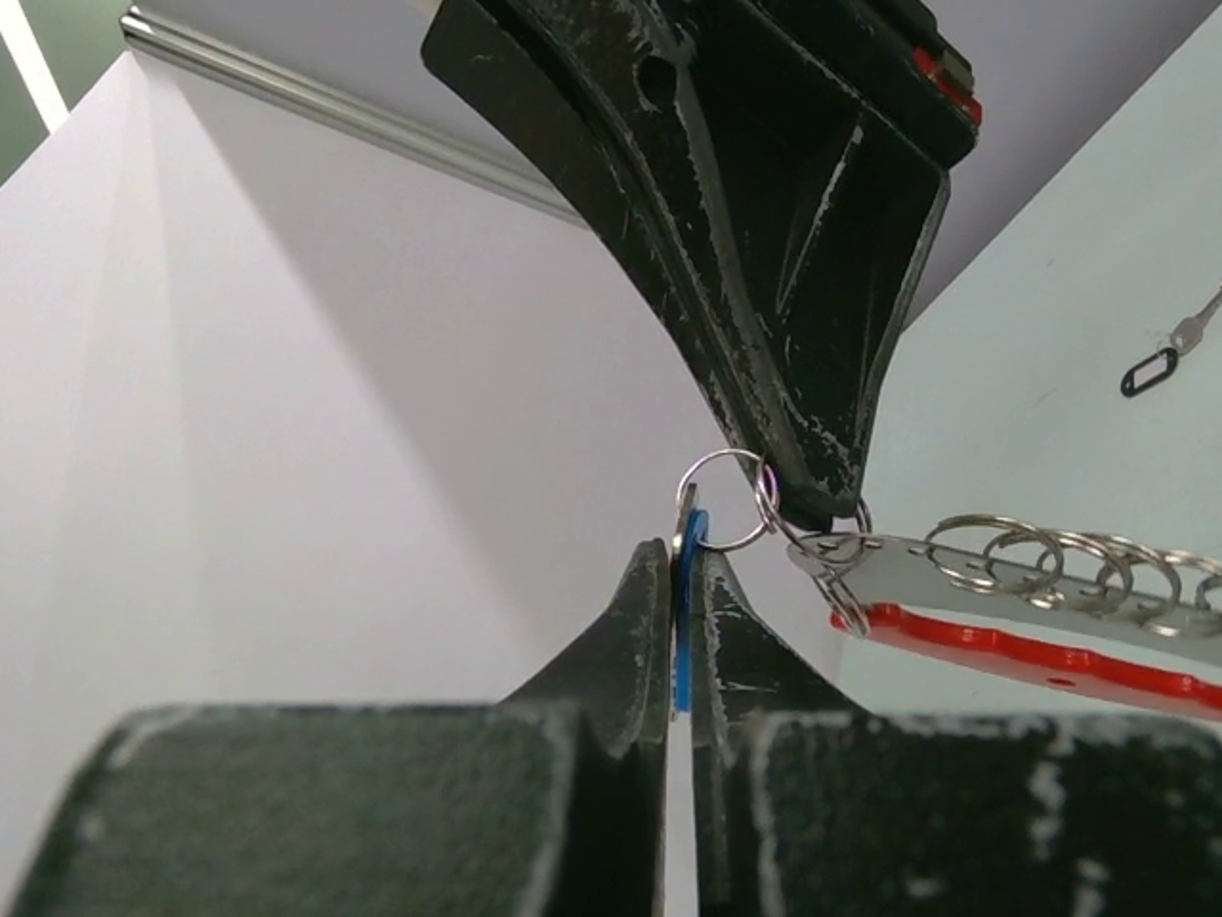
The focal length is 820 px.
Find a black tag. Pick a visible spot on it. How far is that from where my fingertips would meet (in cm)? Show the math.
Where the fingertips would meet: at (686, 565), depth: about 14.9 cm
Black tag: at (1146, 373), depth: about 55.2 cm
Ahead = object depth - fingertip depth = 55.2 - 14.9 = 40.3 cm
Right of the fingertips: about 30.7 cm
Down from the fingertips: about -7.7 cm
Total distance = sqrt(ahead^2 + right^2 + down^2) = sqrt(40.3^2 + 30.7^2 + (-7.7)^2) = 51.2 cm
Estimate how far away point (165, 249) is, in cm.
78.6
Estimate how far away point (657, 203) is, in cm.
14.7
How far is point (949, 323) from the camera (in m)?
0.872
